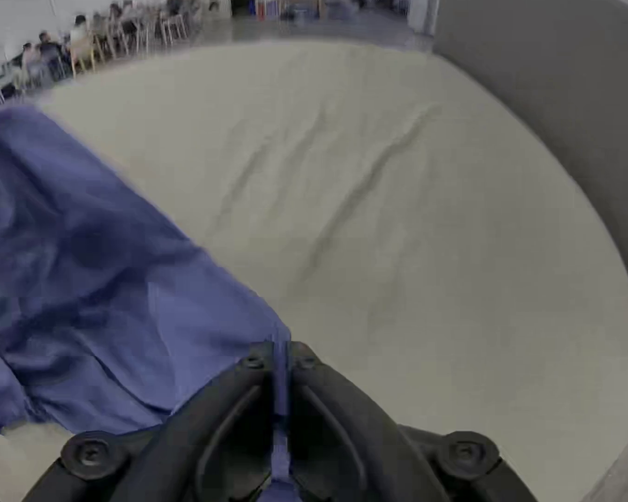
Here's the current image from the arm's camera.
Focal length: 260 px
Operator: Is pixel 89,82 farther from the camera than pixel 360,228?
A: No
B: Yes
Robot: B
Operator: How far does pixel 357,33 lie from the point of view of this shot?
A: 3789 mm
B: 1943 mm
Robot: A
Operator: Depth-wise, pixel 168,94 or pixel 383,18: which comes first?
A: pixel 383,18
B: pixel 168,94
Robot: B
Operator: Which is the far one, pixel 224,97 or pixel 255,249?
A: pixel 255,249
B: pixel 224,97
Robot: B
Operator: how far apart pixel 383,18 and pixel 168,94
A: 1429 mm
B: 4636 mm
C: 8351 mm
D: 2573 mm
Robot: C
